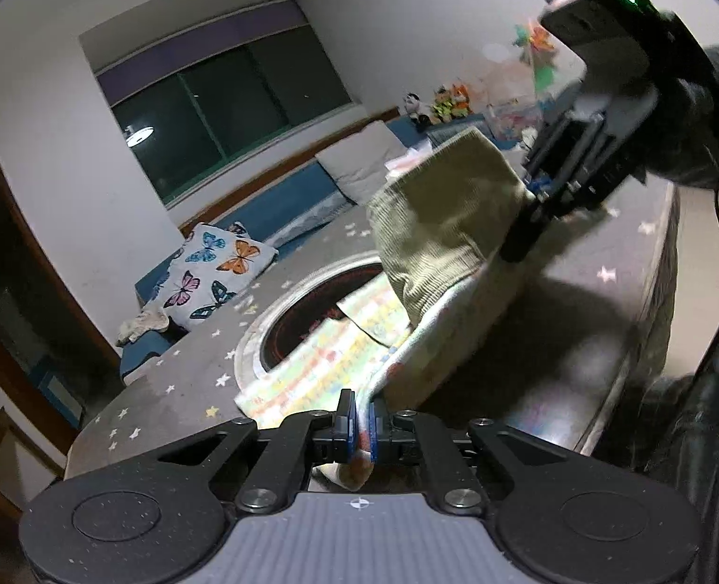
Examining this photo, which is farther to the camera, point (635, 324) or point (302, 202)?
point (302, 202)

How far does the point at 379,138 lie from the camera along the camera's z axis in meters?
2.22

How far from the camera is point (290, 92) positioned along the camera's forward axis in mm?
2734

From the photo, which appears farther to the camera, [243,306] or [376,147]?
[376,147]

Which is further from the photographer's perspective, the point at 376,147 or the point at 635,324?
the point at 376,147

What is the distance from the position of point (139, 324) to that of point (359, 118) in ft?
8.45

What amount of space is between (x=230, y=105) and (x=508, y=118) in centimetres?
215.1

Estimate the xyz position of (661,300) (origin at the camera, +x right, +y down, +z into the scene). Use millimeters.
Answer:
(286, 3, 239)

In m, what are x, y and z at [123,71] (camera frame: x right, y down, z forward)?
(-1.840, -1.769, 1.851)

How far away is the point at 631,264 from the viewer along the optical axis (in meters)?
0.27

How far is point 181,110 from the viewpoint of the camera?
2.27 metres

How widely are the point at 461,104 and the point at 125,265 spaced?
2450mm

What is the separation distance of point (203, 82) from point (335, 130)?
1.25 meters

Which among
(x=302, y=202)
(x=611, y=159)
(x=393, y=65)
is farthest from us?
(x=393, y=65)

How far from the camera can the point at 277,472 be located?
6.5 centimetres

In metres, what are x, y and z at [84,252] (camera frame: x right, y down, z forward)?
(-1.581, -0.259, 1.551)

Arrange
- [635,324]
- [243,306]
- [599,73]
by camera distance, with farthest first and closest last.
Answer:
[243,306], [635,324], [599,73]

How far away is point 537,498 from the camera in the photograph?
0.166ft

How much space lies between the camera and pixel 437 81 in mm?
2234

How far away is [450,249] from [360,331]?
0.23 metres

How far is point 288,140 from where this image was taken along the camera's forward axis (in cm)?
262.9

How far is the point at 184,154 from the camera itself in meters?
2.37

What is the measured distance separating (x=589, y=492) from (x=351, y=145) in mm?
2332
